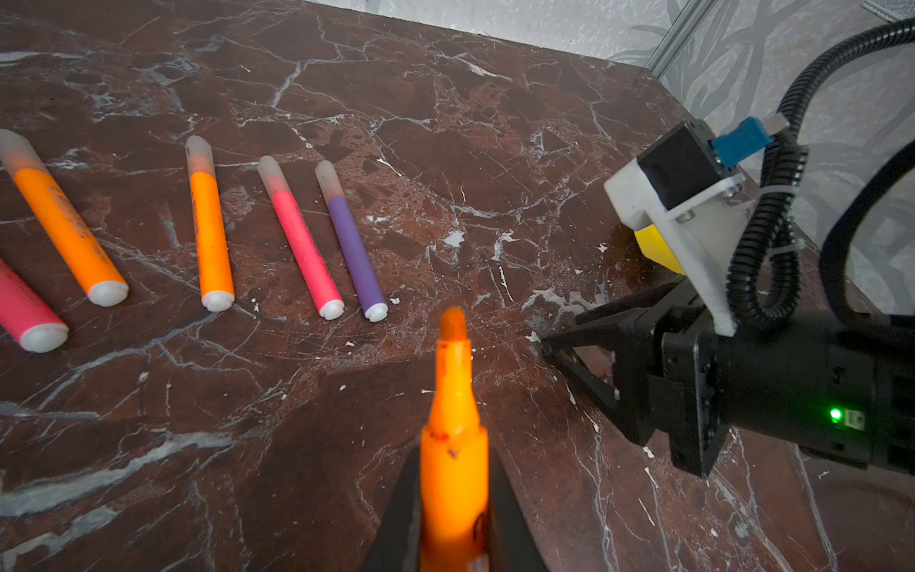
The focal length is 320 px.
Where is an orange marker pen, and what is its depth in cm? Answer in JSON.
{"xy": [455, 437], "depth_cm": 6.6}
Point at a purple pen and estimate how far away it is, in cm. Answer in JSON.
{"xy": [370, 294], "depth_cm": 21.0}
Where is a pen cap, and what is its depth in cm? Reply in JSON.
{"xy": [198, 149], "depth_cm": 22.9}
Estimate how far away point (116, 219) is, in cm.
20.1
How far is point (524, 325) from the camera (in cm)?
24.8
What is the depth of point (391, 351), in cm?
20.9
